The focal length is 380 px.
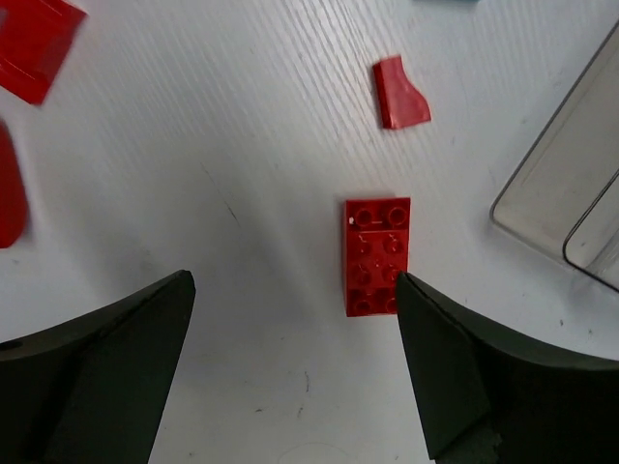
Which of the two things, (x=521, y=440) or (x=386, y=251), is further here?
(x=386, y=251)

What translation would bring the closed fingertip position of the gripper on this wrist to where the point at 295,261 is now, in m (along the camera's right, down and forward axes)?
(-0.002, -0.003, 0.060)

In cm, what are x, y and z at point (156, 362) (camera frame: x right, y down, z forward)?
(-4.6, 3.7, 11.3)

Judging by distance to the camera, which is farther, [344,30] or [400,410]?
[400,410]

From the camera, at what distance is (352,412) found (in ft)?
0.795

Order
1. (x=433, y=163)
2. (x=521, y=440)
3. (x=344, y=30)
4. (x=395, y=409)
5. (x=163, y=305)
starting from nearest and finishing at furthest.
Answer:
(x=521, y=440), (x=163, y=305), (x=344, y=30), (x=433, y=163), (x=395, y=409)

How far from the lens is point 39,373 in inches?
2.54

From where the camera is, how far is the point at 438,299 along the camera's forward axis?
0.112m

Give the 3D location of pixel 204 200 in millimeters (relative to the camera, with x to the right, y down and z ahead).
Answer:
(-54, -19, 196)

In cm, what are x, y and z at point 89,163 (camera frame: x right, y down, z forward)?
(-11.0, -3.7, 18.7)

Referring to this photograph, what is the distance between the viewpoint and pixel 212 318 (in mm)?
216

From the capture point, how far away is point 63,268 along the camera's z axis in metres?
0.202

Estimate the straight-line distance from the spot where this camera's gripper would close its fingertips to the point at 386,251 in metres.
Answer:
0.062

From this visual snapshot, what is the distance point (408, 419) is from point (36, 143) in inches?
10.46

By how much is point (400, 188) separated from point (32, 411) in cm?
17.6

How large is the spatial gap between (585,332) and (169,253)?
0.256m

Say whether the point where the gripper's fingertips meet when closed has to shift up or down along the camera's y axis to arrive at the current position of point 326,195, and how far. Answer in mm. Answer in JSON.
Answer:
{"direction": "up", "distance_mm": 39}

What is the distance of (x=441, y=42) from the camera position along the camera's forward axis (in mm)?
180

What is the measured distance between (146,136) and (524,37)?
0.190m

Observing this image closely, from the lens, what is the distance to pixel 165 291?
0.120 metres

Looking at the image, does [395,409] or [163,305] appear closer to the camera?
[163,305]

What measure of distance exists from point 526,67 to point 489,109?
2.6cm

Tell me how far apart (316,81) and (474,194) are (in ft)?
0.337

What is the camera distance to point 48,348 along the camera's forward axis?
0.238 feet

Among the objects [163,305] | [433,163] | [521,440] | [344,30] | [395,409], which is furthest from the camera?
[395,409]

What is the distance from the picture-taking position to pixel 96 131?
182 millimetres

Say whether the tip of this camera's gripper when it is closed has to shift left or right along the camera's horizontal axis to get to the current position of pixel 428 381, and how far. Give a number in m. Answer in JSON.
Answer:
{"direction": "right", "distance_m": 0.041}
